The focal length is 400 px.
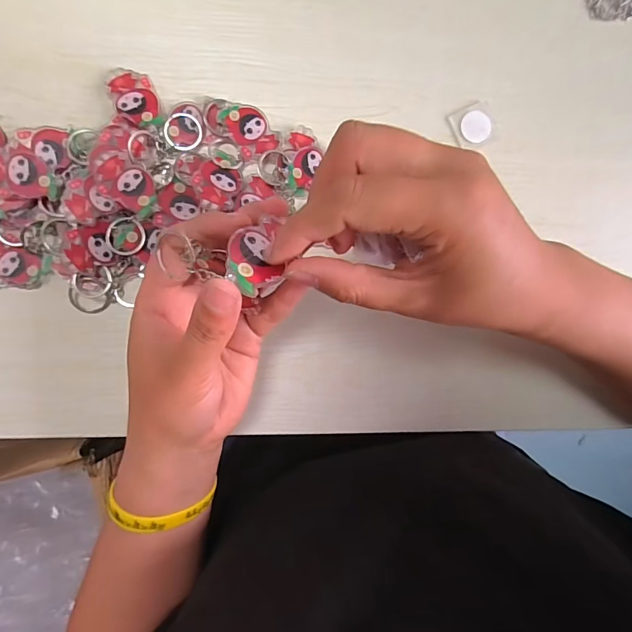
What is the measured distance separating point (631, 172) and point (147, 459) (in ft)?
1.303

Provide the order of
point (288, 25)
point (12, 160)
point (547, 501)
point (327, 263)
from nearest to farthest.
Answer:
point (327, 263) < point (547, 501) < point (12, 160) < point (288, 25)

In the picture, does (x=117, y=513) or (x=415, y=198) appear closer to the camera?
(x=415, y=198)

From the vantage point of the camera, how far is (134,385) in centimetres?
20.8

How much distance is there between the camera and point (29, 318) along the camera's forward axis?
0.276 m

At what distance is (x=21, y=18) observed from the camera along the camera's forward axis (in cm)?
27.1

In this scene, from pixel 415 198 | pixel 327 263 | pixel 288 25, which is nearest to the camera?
pixel 415 198

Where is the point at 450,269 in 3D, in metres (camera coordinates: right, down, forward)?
(0.053, -0.018, 0.159)

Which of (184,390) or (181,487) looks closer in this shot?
(184,390)

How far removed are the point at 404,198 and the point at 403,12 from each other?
0.236 metres

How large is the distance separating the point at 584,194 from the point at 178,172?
1.001ft

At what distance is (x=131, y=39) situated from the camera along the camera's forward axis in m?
0.278

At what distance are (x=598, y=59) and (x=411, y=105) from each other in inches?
5.91

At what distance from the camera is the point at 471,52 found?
0.973 ft

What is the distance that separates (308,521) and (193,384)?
0.424ft

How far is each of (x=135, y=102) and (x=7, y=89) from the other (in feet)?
0.286

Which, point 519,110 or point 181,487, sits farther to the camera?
point 519,110

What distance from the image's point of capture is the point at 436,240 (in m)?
0.148

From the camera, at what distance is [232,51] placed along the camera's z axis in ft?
0.938

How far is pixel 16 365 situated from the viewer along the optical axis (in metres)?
0.281

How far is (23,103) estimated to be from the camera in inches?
10.61

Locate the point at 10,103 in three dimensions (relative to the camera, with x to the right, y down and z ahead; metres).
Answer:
(-0.205, -0.143, 0.268)

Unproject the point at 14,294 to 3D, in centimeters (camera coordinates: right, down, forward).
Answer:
(-20.6, -1.5, 27.3)
